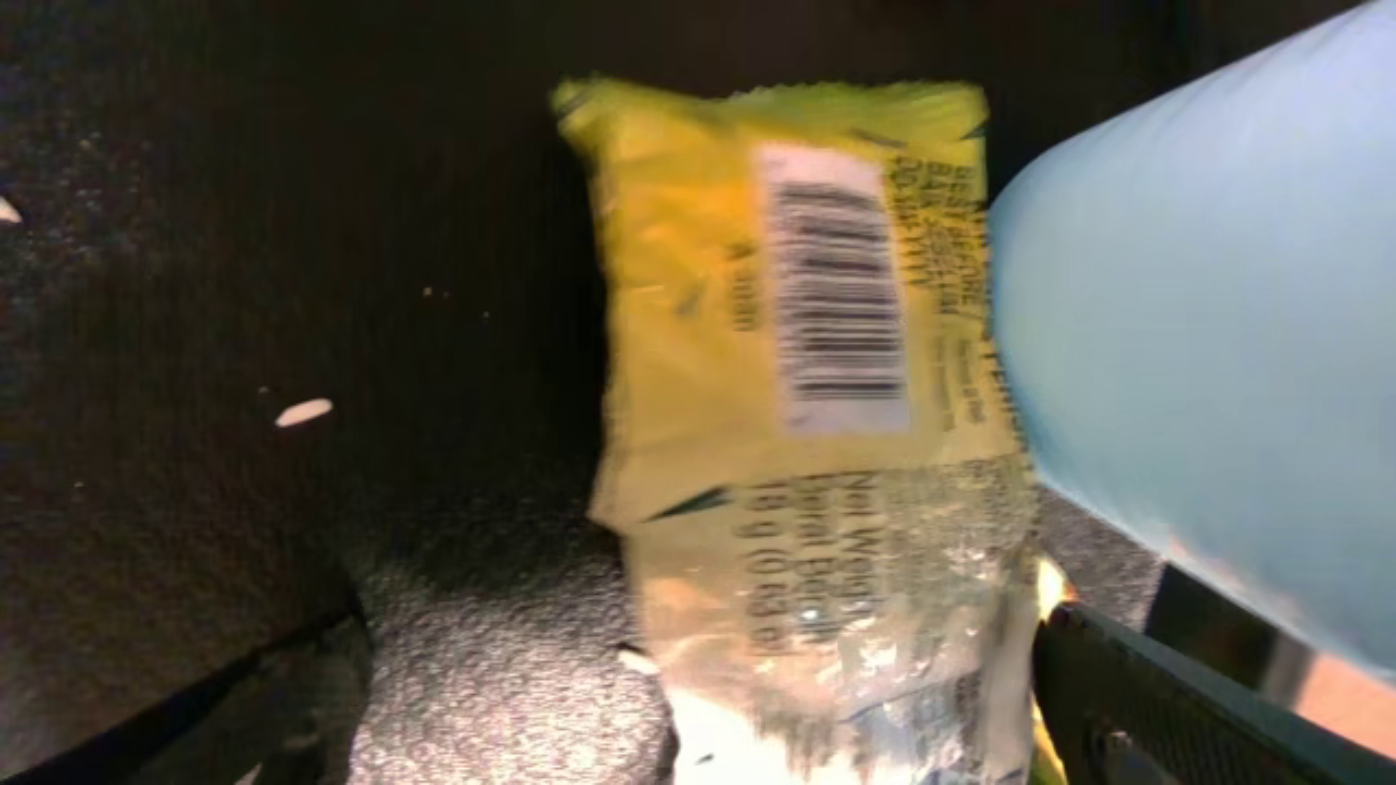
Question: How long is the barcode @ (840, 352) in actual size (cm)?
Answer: 3.2

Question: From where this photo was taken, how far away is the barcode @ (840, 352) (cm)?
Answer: 8.1

